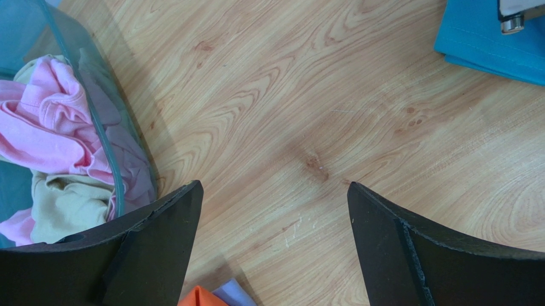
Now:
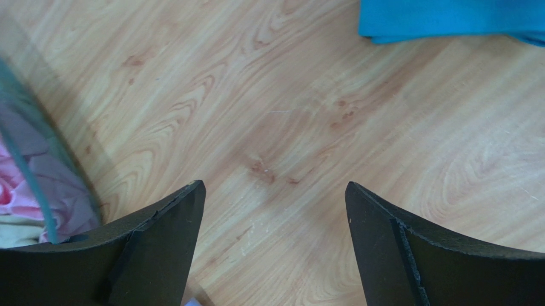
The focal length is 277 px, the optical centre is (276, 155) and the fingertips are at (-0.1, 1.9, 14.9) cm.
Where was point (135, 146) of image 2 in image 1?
[195, 127]
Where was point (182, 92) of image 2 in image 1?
[246, 81]
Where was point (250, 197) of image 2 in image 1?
[302, 191]
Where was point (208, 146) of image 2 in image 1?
[266, 136]
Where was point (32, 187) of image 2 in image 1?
[107, 153]
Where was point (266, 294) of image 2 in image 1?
[304, 287]
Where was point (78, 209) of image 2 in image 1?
[140, 179]
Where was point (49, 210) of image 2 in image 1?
[119, 176]
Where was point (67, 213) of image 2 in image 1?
[132, 181]
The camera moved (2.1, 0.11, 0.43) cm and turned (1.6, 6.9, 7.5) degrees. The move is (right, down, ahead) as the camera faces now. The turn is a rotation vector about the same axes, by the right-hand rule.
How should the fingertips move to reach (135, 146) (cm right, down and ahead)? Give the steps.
In image 1: (195, 127)
Lens distortion: small, but the parallax is too slight for a reliable depth
Depth by eye ≈ 29.3 cm
Right of the camera = (x − centre x) × depth / focal length = (135 − 276) × 29.3 / 277 = -14.9 cm
Down from the camera = (y − centre y) × depth / focal length = (146 − 155) × 29.3 / 277 = -1.0 cm
From the fingertips = (right, down, depth) − fingertips = (-14.9, -1.0, 29.3) − (-0.1, 1.9, 14.9) = (-14.8, -2.9, 14.4) cm
Between the fingers? no
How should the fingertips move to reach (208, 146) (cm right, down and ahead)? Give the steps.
In image 1: (266, 136)
Lens distortion: small
Corrected for the turn = (266, 136) rotated by (-1.6, -6.9, -7.5) degrees = (230, 147)
Shift in x = 230 − 208 = 22 px
Pixels from centre = 230 − 276 = -46 px
Depth = (focal length × move right − pixels from centre × move ahead) / shift = (277 × 2.1 − (-46) × 0.43) / 22 = (581.7 − (-19.78)) / 22 = 601.48 / 22 = 27.3 cm
Right of the camera = (x − centre x) × depth / focal length = (208 − 276) × 27.3 / 277 = -6.7 cm
Down from the camera = (y − centre y) × depth / focal length = (146 − 155) × 27.3 / 277 = -0.9 cm
From the fingertips = (right, down, depth) − fingertips = (-6.7, -0.9, 27.3) − (-0.1, 1.9, 14.9) = (-6.6, -2.8, 12.4) cm
Between the fingers? no
